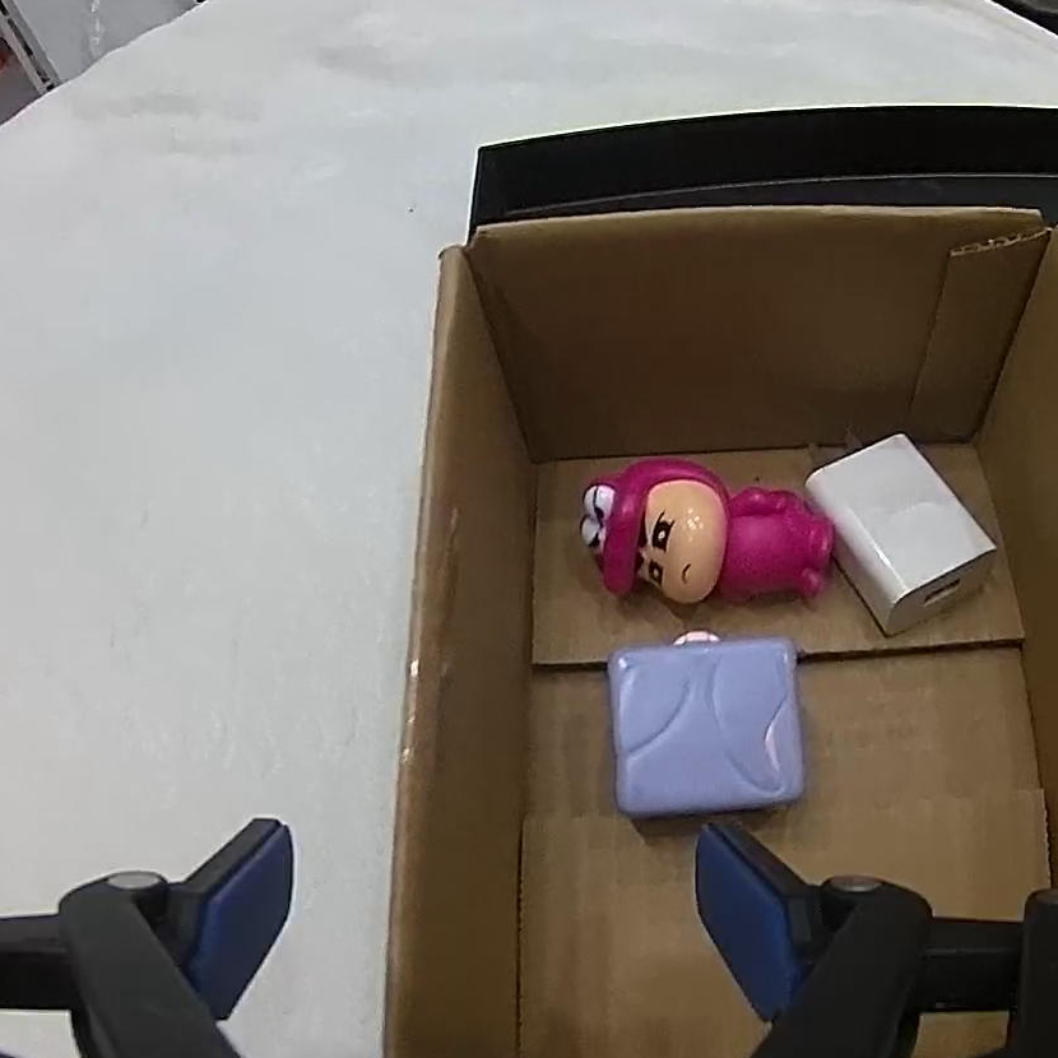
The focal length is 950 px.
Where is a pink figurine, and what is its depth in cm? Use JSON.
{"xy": [700, 543], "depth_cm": 23.1}
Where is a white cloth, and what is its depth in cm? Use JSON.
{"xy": [24, 477], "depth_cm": 35.9}
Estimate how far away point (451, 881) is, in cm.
17.6
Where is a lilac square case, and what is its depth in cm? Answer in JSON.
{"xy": [706, 745], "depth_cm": 20.2}
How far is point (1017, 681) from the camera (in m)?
0.228
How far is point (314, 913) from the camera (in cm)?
25.4
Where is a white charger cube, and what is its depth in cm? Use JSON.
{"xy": [904, 534], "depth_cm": 23.0}
